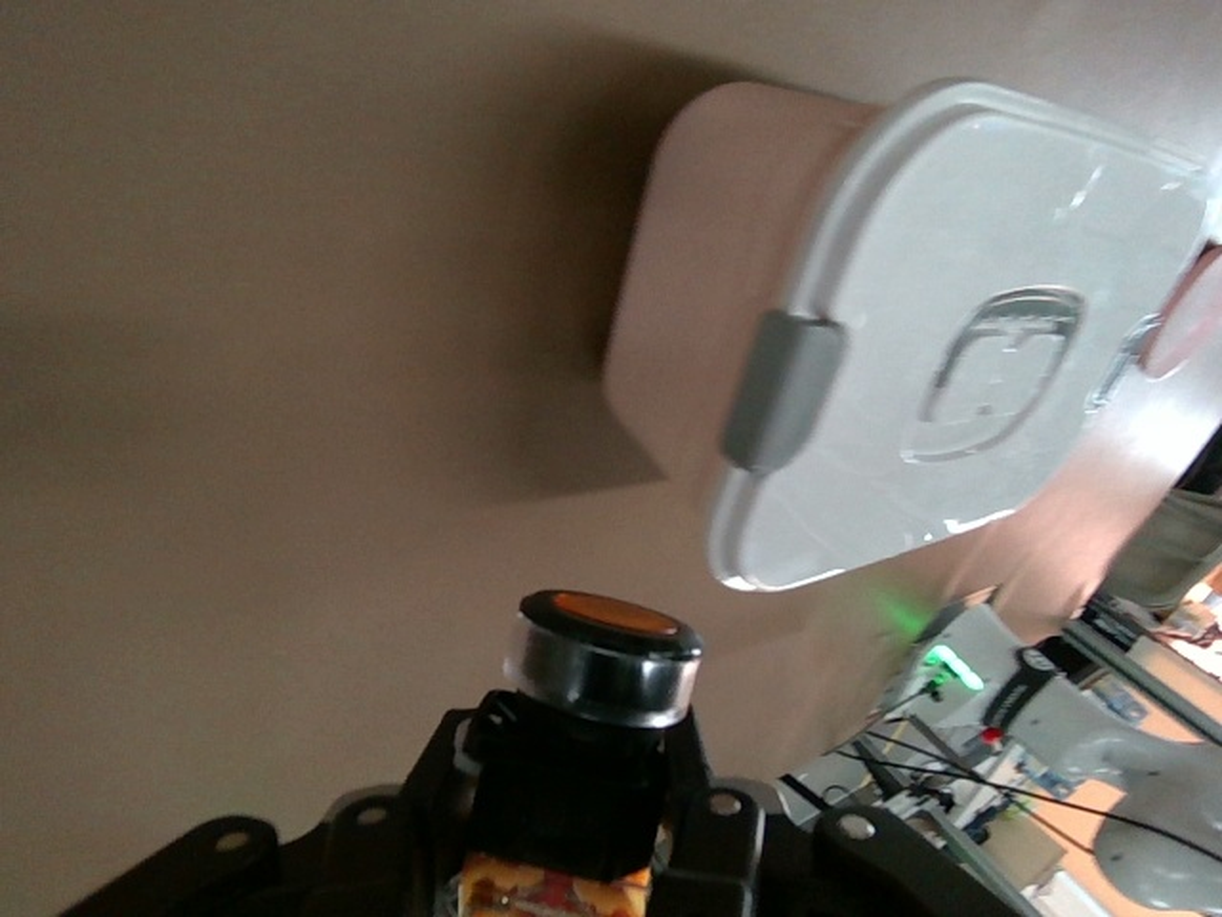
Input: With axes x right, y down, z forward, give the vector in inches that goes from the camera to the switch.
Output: -0.2, 1.7, 5.1
